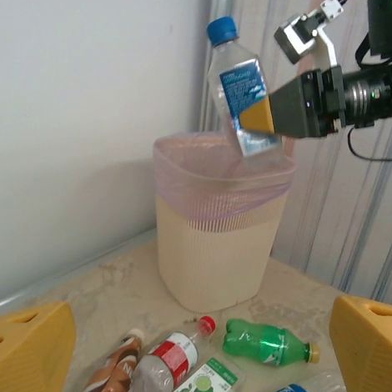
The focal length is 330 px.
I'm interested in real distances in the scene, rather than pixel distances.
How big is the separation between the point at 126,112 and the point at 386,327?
0.795m

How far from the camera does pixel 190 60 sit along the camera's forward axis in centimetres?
90.2

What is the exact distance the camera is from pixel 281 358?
1.740ft

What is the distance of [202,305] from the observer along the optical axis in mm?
637

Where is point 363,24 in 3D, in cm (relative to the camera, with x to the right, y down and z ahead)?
(34.0, -34.8, 65.1)

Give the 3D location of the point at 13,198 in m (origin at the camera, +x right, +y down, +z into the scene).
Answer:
(-0.375, 0.006, 0.662)

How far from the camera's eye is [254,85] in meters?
0.333

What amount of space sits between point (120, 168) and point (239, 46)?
566 millimetres

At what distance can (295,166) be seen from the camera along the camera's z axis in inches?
23.38

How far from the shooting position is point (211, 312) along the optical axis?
655 mm

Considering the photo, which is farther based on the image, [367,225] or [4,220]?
[367,225]

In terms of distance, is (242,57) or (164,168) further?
(164,168)

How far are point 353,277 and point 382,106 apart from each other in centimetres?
59.0

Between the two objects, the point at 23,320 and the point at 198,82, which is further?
the point at 198,82

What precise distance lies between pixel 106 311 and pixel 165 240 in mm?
179

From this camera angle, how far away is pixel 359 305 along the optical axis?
8.2cm

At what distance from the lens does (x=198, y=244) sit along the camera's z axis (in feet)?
1.872
